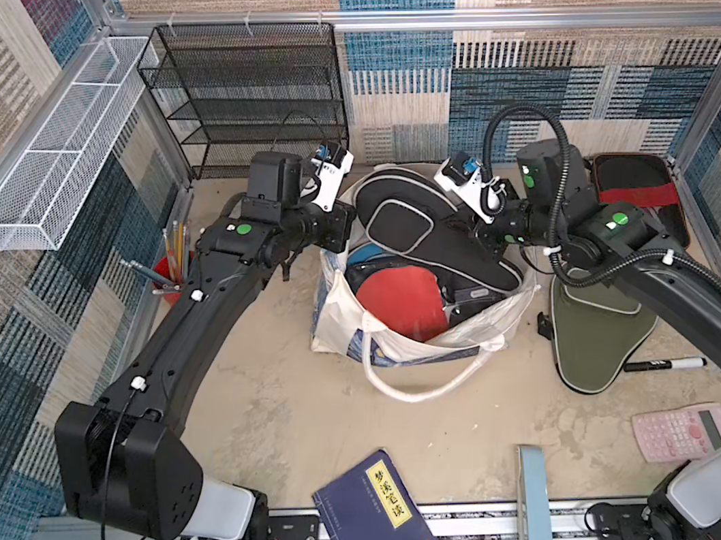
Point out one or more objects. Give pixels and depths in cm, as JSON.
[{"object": "black wire mesh shelf", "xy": [267, 92], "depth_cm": 111.7}]
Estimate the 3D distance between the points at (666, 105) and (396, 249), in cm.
74.2
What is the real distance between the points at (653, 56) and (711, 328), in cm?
76.1
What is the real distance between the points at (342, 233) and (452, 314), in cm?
29.2
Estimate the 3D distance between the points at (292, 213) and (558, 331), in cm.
55.1
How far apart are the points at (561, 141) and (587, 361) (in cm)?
52.0
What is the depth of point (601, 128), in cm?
120.4
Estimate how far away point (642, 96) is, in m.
1.138
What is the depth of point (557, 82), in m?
1.106
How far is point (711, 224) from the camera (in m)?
1.159
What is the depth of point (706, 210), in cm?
117.2
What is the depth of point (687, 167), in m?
1.248
